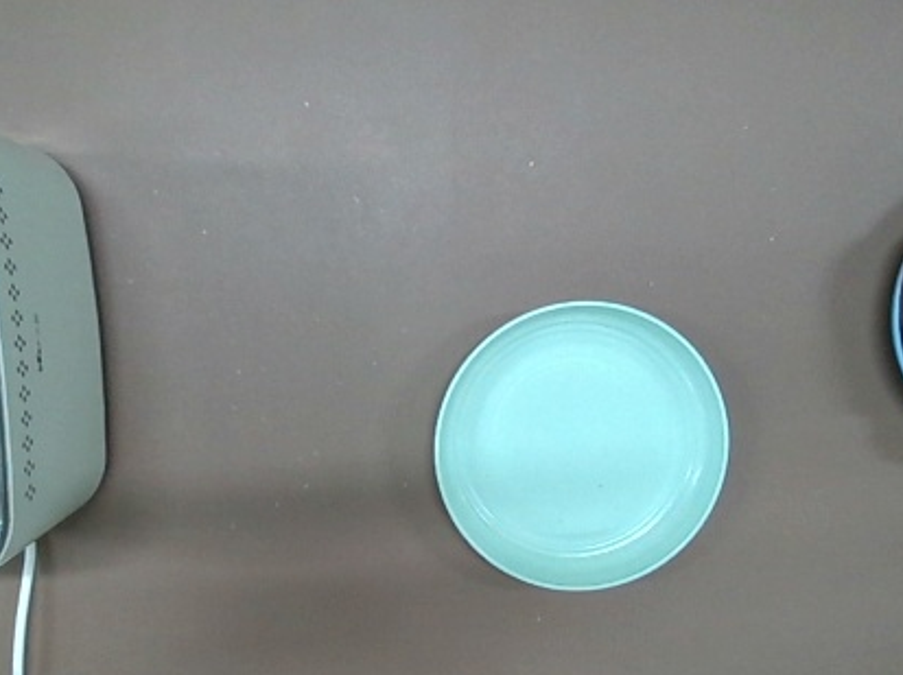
the plate @ (584, 416) width across: 0.20 meters
the plate @ (584, 416) depth: 0.59 meters
